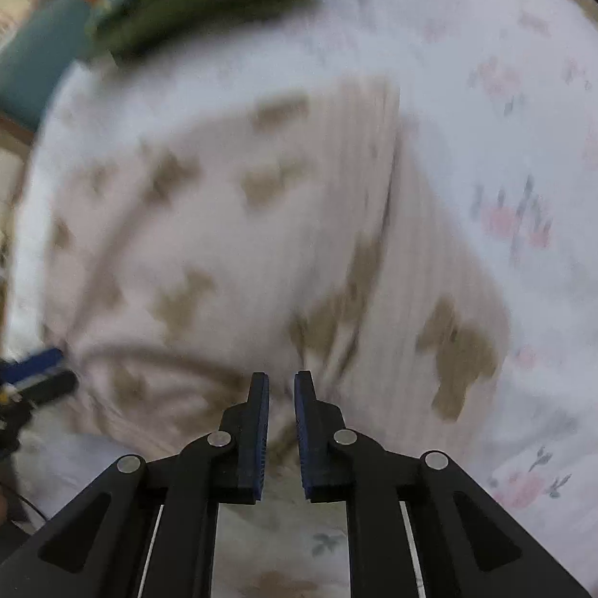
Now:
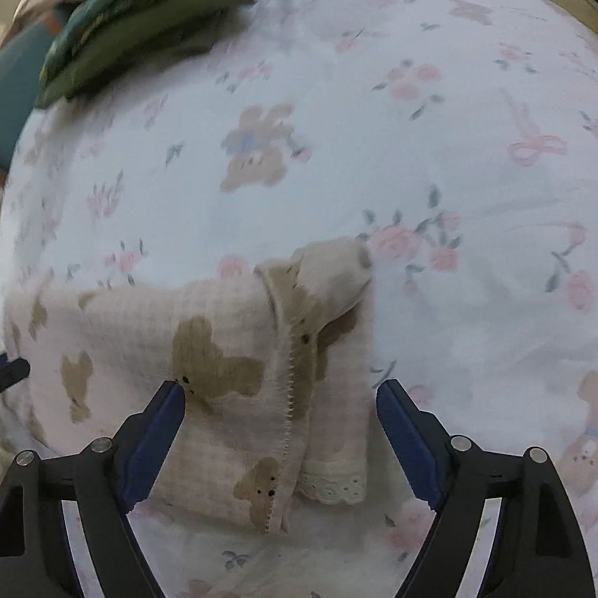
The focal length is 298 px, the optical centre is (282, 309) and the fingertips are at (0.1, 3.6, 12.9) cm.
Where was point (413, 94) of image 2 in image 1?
[501, 92]
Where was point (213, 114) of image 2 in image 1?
[306, 77]
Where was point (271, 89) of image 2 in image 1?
[367, 62]
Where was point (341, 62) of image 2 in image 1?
[432, 49]
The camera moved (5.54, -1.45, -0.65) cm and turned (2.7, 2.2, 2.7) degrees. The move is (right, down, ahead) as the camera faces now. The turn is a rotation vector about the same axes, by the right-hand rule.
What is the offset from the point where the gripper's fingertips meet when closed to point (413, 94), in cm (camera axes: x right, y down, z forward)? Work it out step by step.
In image 1: (501, 92)
Lens distortion: too large to triangulate
Depth by eye ≈ 13.7 cm
Right of the camera ≈ 8.2 cm
Down from the camera ≈ -13.5 cm
Offset = (right, down, depth) - fingertips = (8.2, -13.5, 13.7) - (0.1, 3.6, 12.9) = (8.1, -17.1, 0.8) cm
Would the fingertips close on that exact spot? no
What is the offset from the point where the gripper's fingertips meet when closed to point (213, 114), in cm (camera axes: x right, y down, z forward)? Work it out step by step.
In image 1: (306, 77)
Lens distortion: too large to triangulate
Depth by eye ≈ 18.6 cm
Right of the camera ≈ -5.2 cm
Down from the camera ≈ -14.7 cm
Offset = (right, down, depth) - fingertips = (-5.2, -14.7, 18.6) - (0.1, 3.6, 12.9) = (-5.3, -18.3, 5.7) cm
Would the fingertips close on that exact spot? no
